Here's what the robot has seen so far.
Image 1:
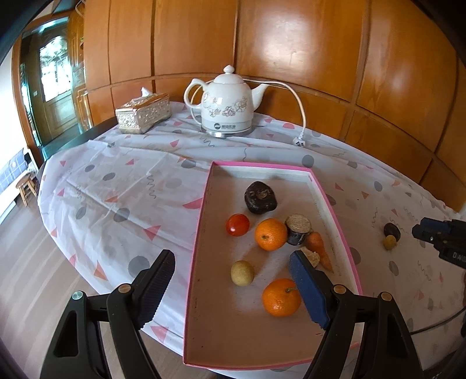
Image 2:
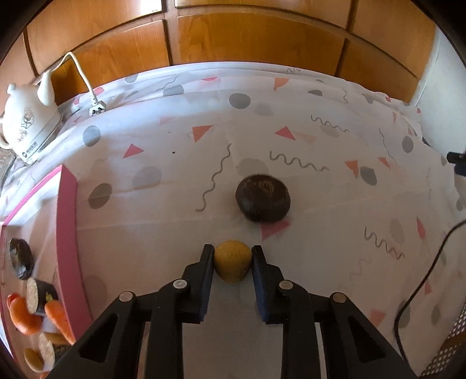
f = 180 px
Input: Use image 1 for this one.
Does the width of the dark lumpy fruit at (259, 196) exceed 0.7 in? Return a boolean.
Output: True
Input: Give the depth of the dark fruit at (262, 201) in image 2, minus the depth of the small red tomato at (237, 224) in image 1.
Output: -3.6 in
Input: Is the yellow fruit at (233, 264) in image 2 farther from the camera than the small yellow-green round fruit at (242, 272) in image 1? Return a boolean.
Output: False
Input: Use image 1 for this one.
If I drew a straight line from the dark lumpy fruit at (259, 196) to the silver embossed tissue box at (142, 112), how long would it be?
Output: 18.0 in
